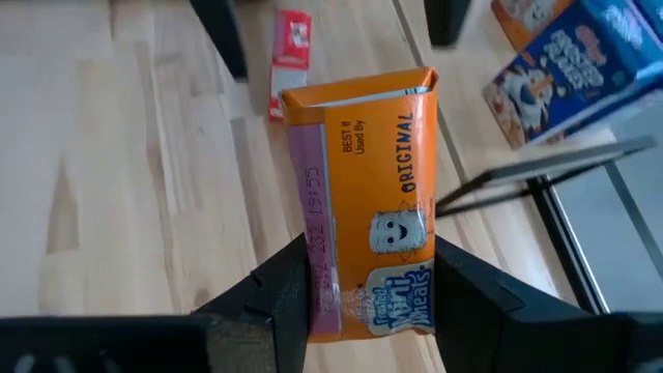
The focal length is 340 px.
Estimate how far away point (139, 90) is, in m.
0.437
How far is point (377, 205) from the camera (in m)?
0.080
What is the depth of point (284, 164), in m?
0.443
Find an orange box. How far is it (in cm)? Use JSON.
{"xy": [365, 207], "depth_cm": 8.0}
